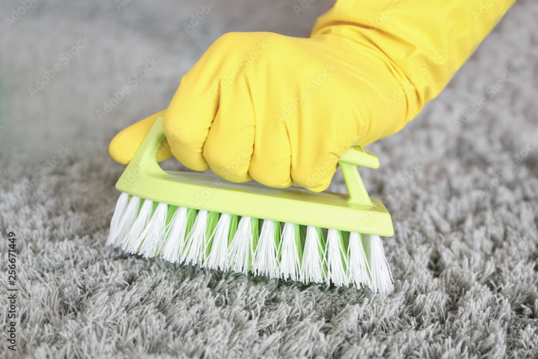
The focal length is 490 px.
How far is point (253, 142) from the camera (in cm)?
24.1
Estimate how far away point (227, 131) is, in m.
0.235
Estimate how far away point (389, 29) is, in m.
0.271
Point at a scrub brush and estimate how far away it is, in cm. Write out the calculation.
Location: (242, 229)
Opposite edges: (118, 203), (391, 236)
Size in the image = √((391 − 118)² + (236 − 203)²) = 275 px
Real size ≈ 14.4 cm
Depth = focal length × real size / size in the image = 490 × 14.4 / 275 = 25.7 cm
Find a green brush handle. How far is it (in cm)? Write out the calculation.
Location: (345, 164)
Opposite edges: (138, 149), (377, 166)
Size in the image = √((377 − 138)² + (166 − 149)²) = 240 px
Real size ≈ 13.0 cm
Depth = focal length × real size / size in the image = 490 × 13.0 / 240 = 26.5 cm
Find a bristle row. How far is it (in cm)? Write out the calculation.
Location: (249, 245)
Opposite edges: (111, 223), (389, 268)
Size in the image = √((389 − 111)² + (268 − 223)²) = 282 px
Real size ≈ 14.7 cm
Depth = focal length × real size / size in the image = 490 × 14.7 / 282 = 25.5 cm
